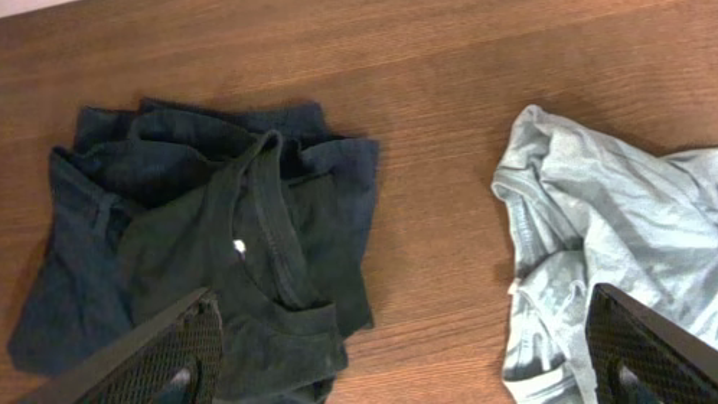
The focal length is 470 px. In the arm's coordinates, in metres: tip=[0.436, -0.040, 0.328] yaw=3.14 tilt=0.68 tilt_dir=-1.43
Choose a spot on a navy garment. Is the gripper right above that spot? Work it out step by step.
Navy garment: pixel (152, 153)
Going straight down, the gripper lands at: (447, 262)
Error right in the picture ≈ -0.255 m
Error up in the picture ≈ 0.091 m
Picture right, in the arm's axes = (cos(yaw), sin(yaw)) = (cos(3.14), sin(3.14)) = (-1.000, 0.002)
Picture up, in the arm's axes = (-sin(yaw), cos(yaw)) = (-0.002, -1.000)
Move = error right × picture right + error up × picture up = -0.255 × (-1.000, 0.002) + 0.091 × (-0.002, -1.000) = (0.255, -0.092) m
Target = tip + move = (0.436, -0.040) + (0.255, -0.092) = (0.691, -0.132) m
Length of the move = √(0.255² + (-0.092)²) = 0.271 m
Lined up (within 0.02 m)? 0.271 ≥ 0.02, so no
